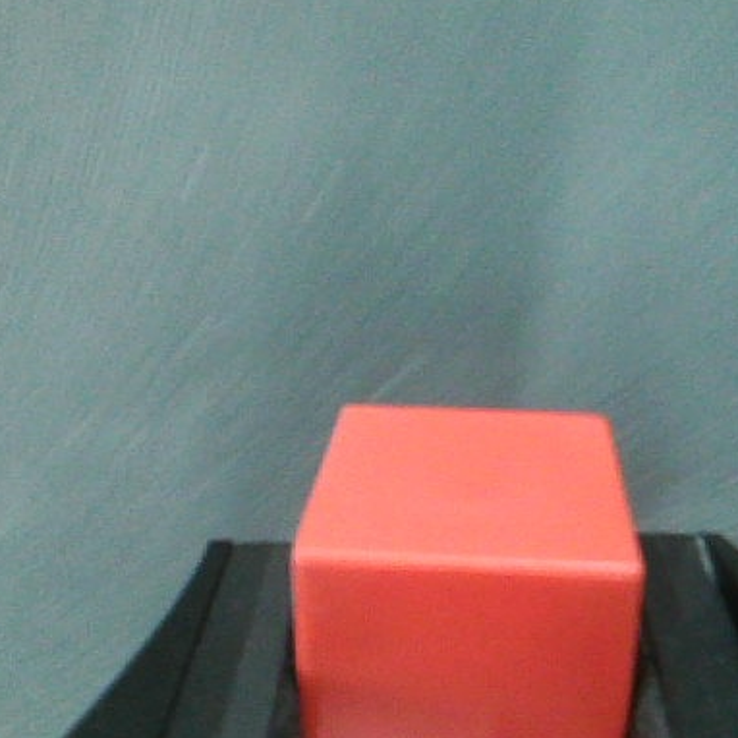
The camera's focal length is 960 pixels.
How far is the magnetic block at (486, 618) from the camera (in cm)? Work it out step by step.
Physical span: about 3.4 cm
Endpoints: (296, 611), (637, 624)
Span in pixels = sqrt((637 - 296)^2 + (624 - 611)^2) = 341 px
Distance from the camera = focal length * physical span / span in pixels = 960 * 3.4 / 341 = 9.6 cm
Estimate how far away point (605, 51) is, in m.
0.184
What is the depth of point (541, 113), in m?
0.182
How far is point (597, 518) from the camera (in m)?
0.101
